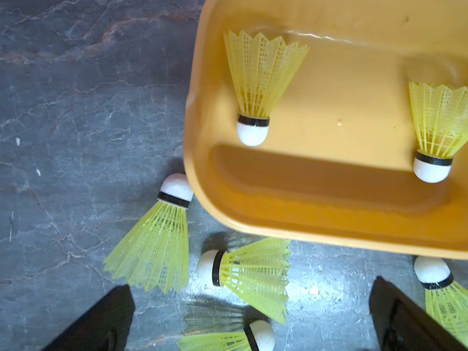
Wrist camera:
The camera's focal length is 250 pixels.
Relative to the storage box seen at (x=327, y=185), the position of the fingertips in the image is lower.
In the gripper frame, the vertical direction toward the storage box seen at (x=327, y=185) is down.
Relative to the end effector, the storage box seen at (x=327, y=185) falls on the right.
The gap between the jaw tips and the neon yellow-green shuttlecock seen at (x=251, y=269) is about 98 millimetres.
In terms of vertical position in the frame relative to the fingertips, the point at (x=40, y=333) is further down.
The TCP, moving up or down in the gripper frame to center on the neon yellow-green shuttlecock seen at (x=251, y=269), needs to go 70 millimetres down.
